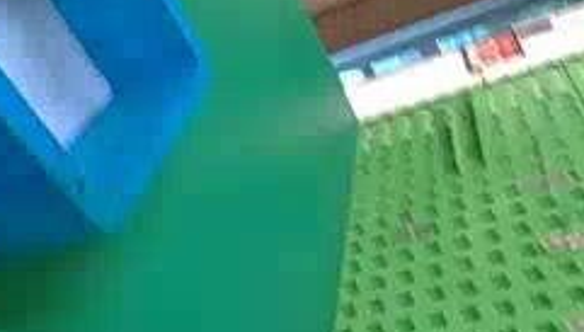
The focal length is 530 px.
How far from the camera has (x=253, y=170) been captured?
763 mm

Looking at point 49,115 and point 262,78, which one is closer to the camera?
point 49,115

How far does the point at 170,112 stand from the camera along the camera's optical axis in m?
0.435

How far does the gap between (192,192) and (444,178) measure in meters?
0.603

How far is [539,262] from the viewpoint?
77.0 cm

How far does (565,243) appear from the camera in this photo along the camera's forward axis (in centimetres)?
77.5

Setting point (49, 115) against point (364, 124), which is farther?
point (364, 124)

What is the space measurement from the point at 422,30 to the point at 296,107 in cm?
294.9

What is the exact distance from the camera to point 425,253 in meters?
0.900

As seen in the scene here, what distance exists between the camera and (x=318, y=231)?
0.925 meters

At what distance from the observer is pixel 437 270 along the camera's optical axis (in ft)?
2.834

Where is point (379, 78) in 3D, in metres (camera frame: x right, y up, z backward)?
(0.306, 0.304, -1.819)

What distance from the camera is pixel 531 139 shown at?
3.316ft

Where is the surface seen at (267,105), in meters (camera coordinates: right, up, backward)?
(-0.038, 0.099, -0.872)

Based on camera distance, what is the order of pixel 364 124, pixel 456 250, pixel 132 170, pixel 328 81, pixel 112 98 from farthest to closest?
pixel 364 124 → pixel 328 81 → pixel 456 250 → pixel 112 98 → pixel 132 170

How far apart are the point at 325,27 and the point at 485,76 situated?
4.825 feet

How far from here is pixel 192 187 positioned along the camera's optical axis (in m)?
0.613

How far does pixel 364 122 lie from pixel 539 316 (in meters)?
0.775

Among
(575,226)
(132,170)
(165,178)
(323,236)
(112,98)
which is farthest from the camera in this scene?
(323,236)

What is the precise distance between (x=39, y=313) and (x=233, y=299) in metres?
0.264

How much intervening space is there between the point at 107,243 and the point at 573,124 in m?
0.891

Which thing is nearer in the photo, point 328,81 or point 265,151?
point 265,151

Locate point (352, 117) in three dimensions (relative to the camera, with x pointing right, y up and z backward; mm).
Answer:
(159, 126, -1360)
